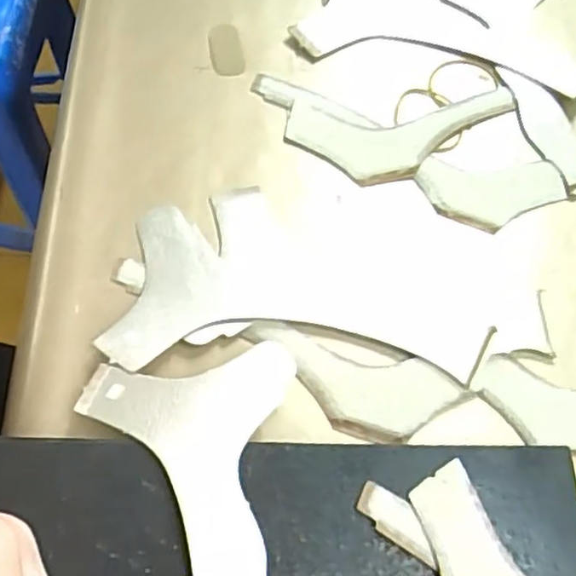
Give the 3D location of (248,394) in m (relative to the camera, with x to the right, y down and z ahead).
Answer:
(-0.018, 0.048, 0.308)

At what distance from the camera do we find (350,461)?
29.8cm

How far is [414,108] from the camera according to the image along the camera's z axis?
0.406 m

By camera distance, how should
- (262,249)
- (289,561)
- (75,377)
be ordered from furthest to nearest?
(262,249), (75,377), (289,561)

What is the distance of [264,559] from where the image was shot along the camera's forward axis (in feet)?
0.908

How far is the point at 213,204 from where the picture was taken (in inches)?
14.54

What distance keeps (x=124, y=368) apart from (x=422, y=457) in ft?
0.459

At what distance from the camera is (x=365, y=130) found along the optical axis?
0.396 m

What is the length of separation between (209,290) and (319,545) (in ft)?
0.436

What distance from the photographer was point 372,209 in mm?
380

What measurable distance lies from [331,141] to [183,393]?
0.173 metres

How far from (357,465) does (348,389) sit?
4.5 cm

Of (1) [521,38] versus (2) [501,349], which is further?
(1) [521,38]

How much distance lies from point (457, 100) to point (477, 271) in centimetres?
11.7

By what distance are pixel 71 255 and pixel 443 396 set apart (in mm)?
203

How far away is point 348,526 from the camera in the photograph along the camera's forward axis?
0.941 feet

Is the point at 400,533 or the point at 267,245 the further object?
the point at 267,245

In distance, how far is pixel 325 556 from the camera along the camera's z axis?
0.920 ft

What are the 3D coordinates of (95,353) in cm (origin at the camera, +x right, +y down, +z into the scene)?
(-9.3, 3.2, 32.6)

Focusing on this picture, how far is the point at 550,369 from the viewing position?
1.138ft

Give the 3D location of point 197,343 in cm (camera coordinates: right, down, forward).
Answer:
(-4.5, 2.7, 33.3)

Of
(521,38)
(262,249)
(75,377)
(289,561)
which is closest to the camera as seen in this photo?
(289,561)
